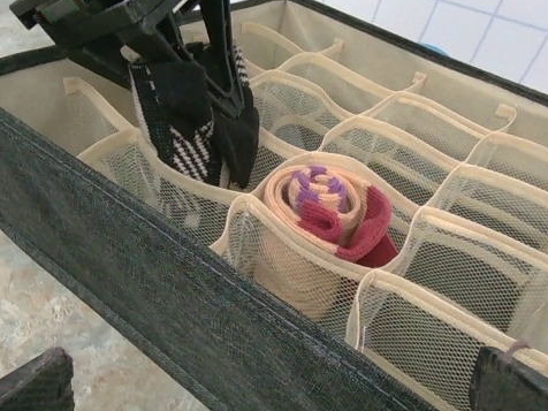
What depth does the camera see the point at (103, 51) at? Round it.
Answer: Relative to the camera, the point at (103, 51) sits at a depth of 0.21 m.
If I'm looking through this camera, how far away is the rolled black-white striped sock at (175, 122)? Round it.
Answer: The depth of the rolled black-white striped sock at (175, 122) is 0.22 m.
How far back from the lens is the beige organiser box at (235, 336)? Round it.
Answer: The distance between the lens and the beige organiser box at (235, 336) is 0.18 m.
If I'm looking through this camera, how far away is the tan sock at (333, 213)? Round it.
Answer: By my estimate, the tan sock at (333, 213) is 0.21 m from the camera.
